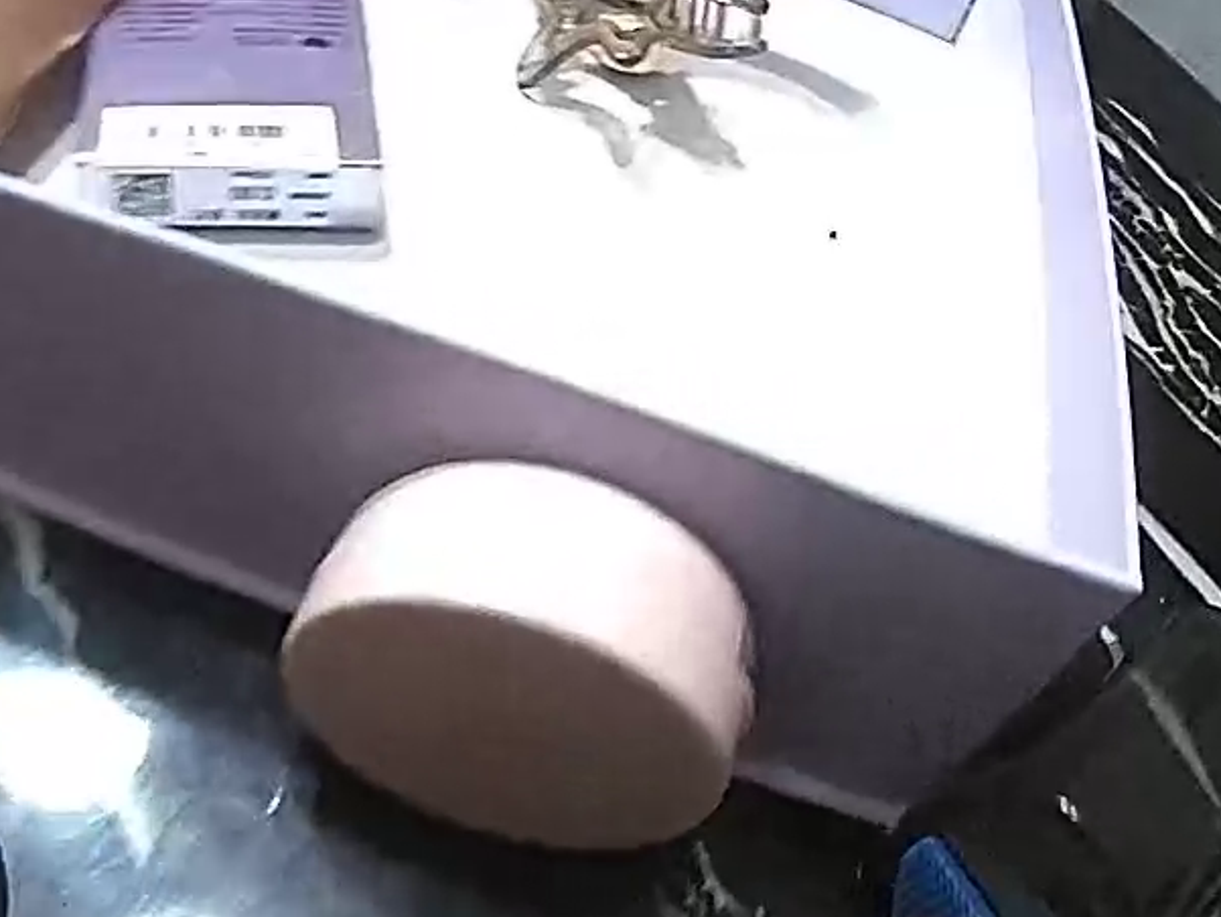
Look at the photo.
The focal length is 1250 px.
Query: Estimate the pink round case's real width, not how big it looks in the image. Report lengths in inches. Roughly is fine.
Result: 2
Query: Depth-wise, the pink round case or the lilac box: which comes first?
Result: pink round case
